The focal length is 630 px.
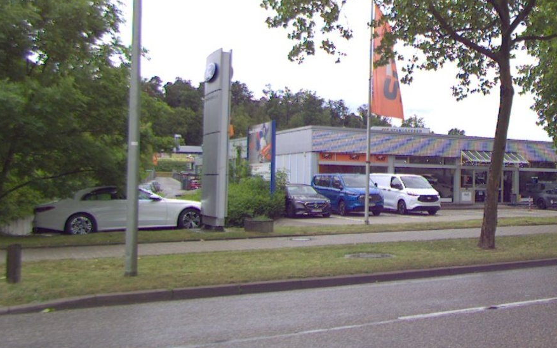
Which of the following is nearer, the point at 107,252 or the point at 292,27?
the point at 107,252

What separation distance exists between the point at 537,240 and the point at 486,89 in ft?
15.8

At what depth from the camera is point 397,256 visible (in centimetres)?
1180

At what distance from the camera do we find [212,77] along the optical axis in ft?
55.8

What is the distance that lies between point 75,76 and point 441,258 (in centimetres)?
889

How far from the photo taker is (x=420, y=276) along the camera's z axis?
11016mm

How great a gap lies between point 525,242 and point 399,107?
23.4 feet

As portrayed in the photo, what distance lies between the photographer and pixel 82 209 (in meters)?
18.5

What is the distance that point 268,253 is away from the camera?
1255 centimetres

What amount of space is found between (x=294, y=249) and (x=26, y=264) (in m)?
4.72

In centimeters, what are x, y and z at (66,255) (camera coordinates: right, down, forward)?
(-381, 144, 1251)

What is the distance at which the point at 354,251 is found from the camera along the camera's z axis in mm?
12670

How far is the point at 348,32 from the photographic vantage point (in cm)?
1664

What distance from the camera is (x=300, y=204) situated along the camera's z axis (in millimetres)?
27690

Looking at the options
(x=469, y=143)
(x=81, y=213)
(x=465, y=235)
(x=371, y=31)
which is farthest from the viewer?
(x=469, y=143)

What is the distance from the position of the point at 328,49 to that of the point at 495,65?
15.6ft

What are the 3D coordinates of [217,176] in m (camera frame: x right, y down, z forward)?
(-1.52, 0.06, 17.04)

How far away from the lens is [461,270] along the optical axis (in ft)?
36.1

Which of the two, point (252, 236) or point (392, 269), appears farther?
point (252, 236)

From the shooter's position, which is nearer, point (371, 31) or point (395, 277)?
point (395, 277)

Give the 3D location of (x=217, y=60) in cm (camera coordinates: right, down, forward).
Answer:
(-152, -284, 1692)

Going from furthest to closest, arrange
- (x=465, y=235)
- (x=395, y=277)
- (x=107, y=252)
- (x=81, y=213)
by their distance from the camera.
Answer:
(x=81, y=213), (x=465, y=235), (x=107, y=252), (x=395, y=277)

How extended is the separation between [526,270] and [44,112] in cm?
1027
